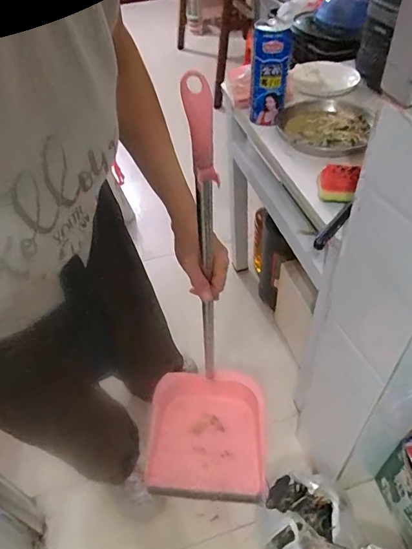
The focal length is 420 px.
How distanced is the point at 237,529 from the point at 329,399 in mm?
413

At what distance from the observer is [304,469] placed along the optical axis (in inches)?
45.29

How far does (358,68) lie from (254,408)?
887 mm

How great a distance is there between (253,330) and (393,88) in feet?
3.505

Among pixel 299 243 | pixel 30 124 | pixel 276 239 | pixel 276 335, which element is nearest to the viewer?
pixel 30 124

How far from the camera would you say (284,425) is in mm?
1243

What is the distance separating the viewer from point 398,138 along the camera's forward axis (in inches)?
19.46

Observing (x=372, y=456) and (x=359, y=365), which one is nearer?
(x=359, y=365)

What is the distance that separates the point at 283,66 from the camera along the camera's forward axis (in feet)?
2.988

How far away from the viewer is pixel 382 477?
1056 millimetres

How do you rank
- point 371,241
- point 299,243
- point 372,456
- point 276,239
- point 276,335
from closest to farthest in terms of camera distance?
point 371,241, point 299,243, point 372,456, point 276,239, point 276,335

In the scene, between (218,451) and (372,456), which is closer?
(218,451)

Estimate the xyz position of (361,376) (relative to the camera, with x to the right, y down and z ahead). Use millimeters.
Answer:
(278, 183, 753)

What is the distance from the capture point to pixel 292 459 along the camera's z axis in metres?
1.184

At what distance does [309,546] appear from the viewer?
2.705ft

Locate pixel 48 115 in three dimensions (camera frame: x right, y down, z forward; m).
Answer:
(-0.095, -0.095, 0.253)

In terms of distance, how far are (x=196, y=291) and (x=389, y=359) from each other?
0.322 m

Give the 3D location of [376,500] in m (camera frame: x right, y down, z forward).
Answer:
(0.454, 0.602, 1.118)

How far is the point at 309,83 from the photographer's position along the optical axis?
1.046 metres

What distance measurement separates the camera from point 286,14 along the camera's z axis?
1.357 meters

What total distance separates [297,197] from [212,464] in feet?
1.937

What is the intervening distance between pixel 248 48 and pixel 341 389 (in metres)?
2.173

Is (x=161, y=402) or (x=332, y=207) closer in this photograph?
(x=332, y=207)
